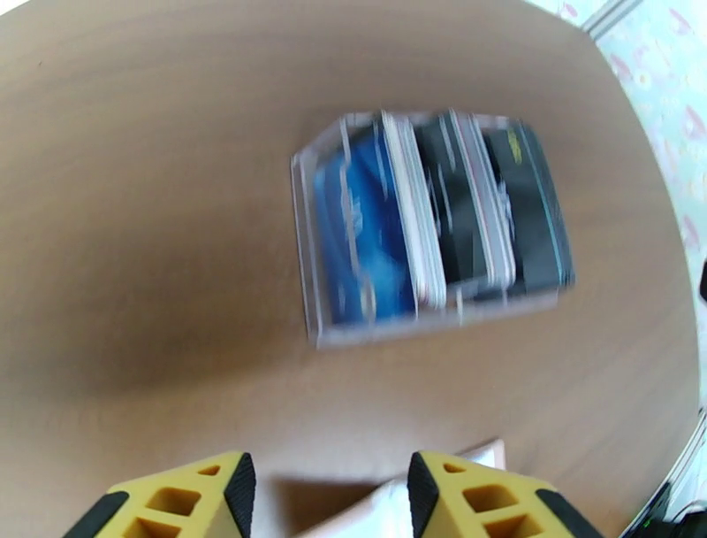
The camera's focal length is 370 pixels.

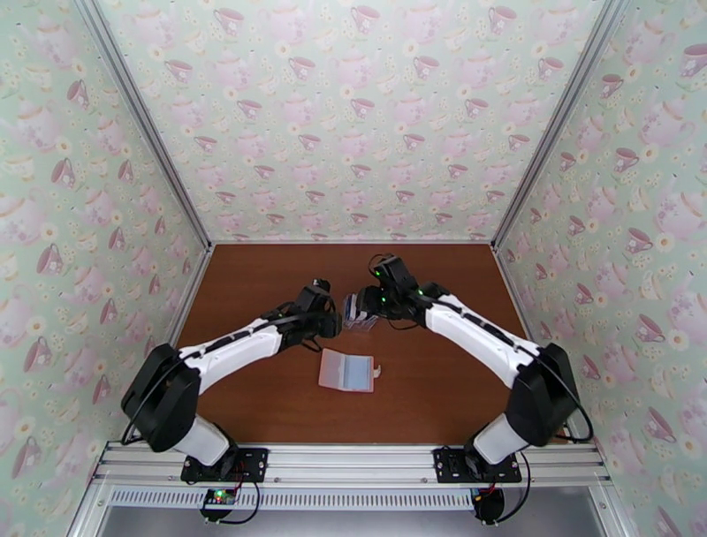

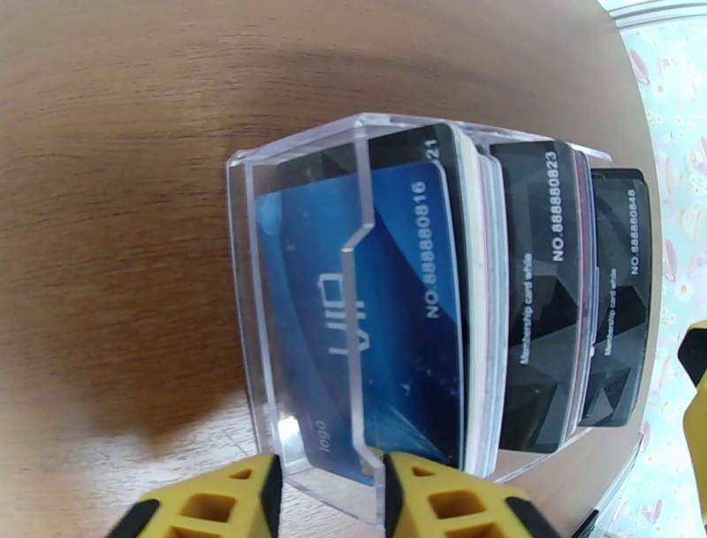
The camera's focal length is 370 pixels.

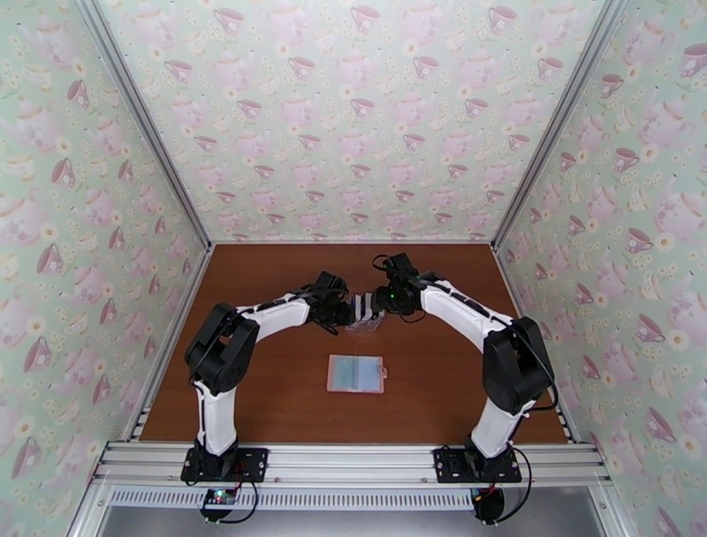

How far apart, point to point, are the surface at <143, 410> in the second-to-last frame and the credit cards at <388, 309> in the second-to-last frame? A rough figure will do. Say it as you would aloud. Eight centimetres
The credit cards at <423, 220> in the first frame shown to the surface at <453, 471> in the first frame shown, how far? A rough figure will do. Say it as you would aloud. Ten centimetres
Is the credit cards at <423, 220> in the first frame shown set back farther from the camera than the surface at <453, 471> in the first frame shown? Yes
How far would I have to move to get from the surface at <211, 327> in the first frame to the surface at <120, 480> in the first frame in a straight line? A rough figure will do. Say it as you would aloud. Ten centimetres
